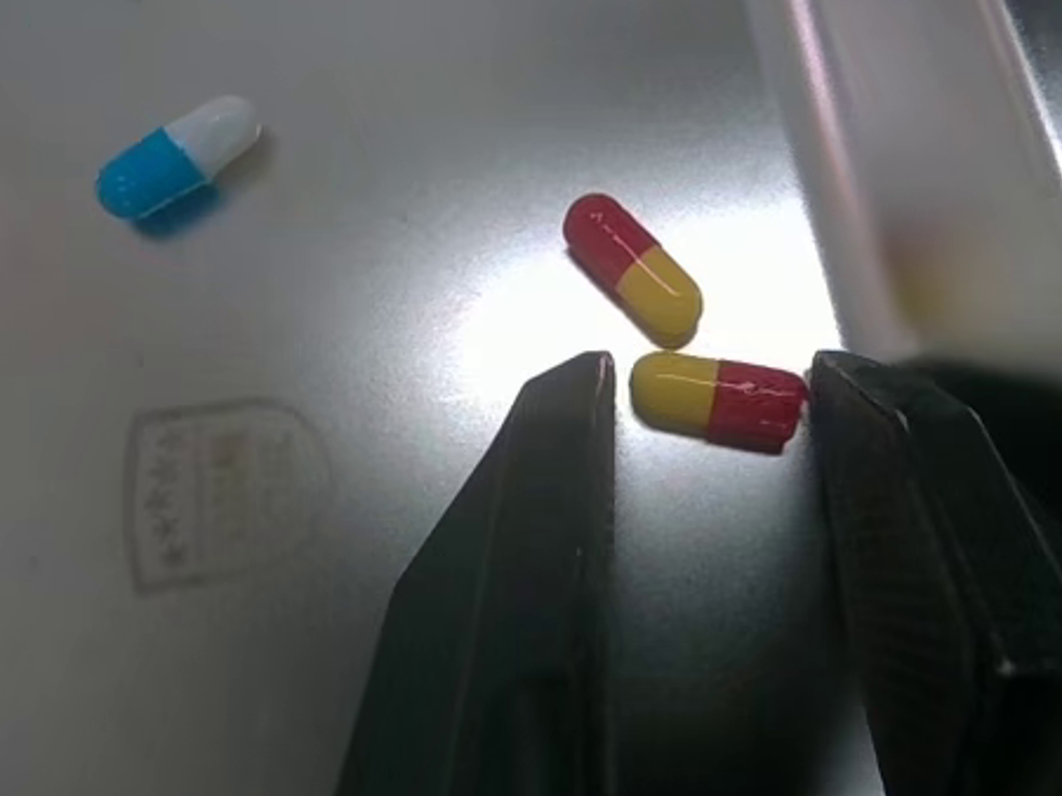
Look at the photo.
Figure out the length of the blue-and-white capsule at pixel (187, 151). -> about 0.021 meters
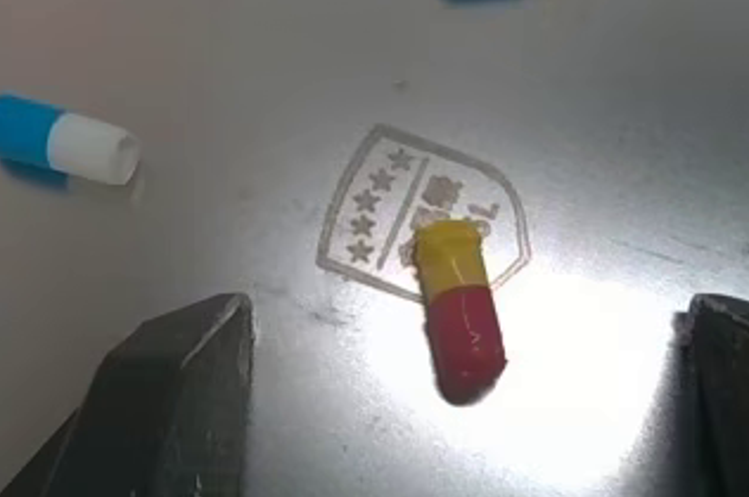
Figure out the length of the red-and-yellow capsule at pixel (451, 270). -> about 0.021 meters
